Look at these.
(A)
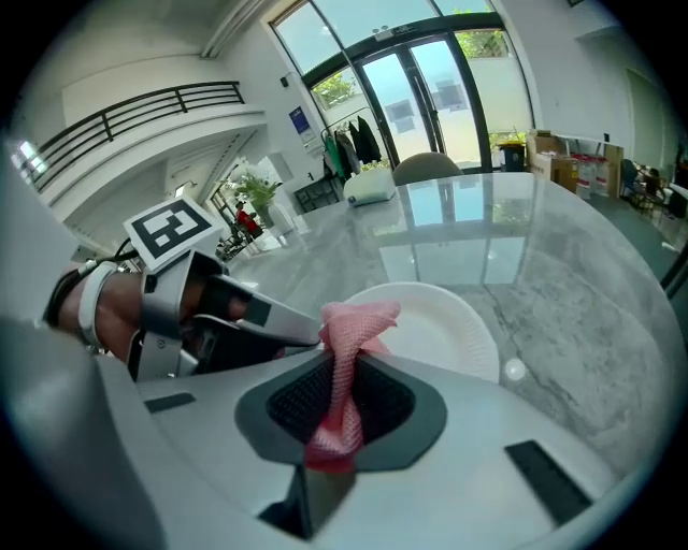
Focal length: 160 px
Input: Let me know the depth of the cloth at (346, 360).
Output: 9.3 centimetres
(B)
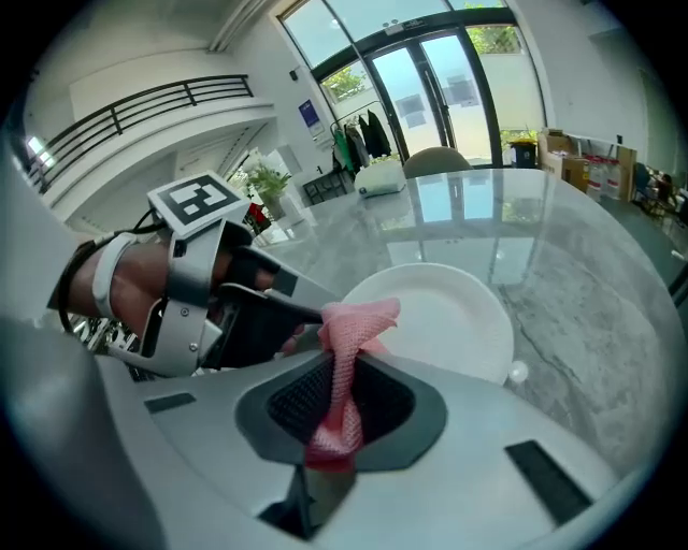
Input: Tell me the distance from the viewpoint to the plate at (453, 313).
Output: 12.5 centimetres
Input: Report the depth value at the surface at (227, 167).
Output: 366.7 centimetres
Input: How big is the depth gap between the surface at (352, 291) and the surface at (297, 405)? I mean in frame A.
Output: 14.1 centimetres
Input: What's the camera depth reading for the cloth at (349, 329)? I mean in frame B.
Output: 10.5 centimetres
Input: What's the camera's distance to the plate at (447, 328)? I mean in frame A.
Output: 12.0 centimetres
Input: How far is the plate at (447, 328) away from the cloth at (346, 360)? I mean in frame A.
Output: 9.2 centimetres
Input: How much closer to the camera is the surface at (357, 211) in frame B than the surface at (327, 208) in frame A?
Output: 19.0 centimetres
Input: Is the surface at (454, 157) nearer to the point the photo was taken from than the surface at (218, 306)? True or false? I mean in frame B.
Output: False
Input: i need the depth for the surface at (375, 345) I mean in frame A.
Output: 11.0 centimetres
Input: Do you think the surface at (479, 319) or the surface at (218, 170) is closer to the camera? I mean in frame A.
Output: The surface at (479, 319)
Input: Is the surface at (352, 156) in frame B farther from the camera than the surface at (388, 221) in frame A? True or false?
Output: True
